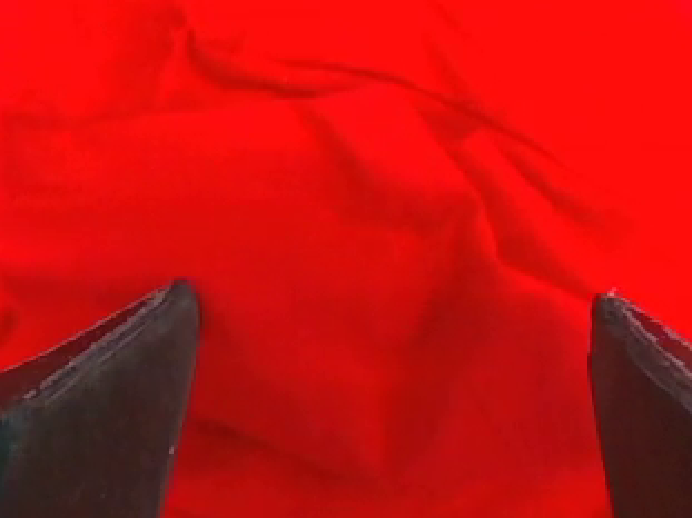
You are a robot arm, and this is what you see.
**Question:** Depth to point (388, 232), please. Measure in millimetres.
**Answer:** It's roughly 181 mm from the lens.

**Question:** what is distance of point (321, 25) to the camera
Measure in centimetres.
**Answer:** It's 17.6 cm away.

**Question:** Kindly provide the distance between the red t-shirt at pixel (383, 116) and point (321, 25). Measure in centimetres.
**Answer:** Best guess: 2.2 cm.

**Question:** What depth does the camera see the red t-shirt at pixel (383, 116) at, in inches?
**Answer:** Its depth is about 7.1 in.

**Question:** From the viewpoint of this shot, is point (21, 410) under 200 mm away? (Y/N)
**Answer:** Y

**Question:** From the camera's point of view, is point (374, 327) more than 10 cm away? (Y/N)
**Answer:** Y

